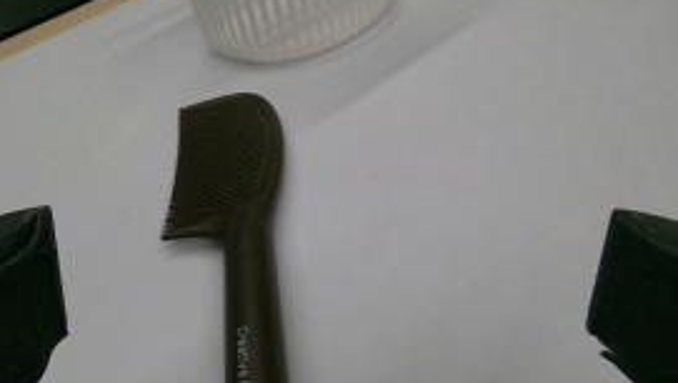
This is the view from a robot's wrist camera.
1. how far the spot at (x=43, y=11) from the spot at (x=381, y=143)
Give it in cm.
Approximately 167.2 centimetres.
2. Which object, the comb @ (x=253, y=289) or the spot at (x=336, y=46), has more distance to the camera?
The spot at (x=336, y=46).
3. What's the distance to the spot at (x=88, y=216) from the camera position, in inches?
Approximately 9.1 inches.
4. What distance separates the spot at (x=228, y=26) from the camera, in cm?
Approximately 30.0 centimetres.
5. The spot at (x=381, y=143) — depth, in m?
Approximately 0.248 metres.
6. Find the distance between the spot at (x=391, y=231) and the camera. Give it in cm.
Approximately 20.6 centimetres.
